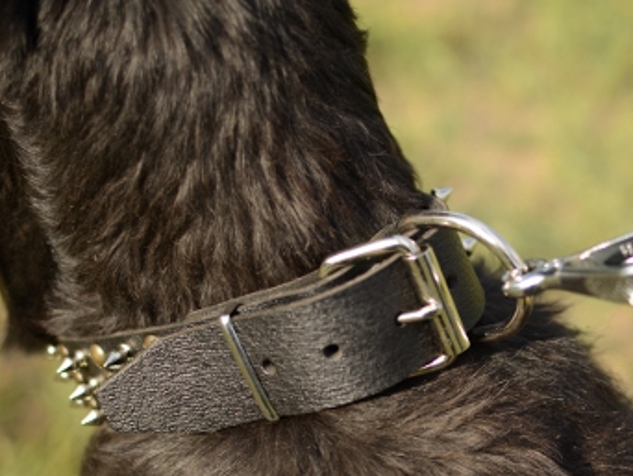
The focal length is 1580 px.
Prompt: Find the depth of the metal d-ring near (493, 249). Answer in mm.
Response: About 554 millimetres

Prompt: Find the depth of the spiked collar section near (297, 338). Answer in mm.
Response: About 550 millimetres

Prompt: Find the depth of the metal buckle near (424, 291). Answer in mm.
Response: About 557 millimetres

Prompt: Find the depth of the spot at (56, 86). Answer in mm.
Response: About 557 millimetres

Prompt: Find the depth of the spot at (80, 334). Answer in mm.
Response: About 613 millimetres

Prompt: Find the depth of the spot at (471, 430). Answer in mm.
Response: About 577 millimetres

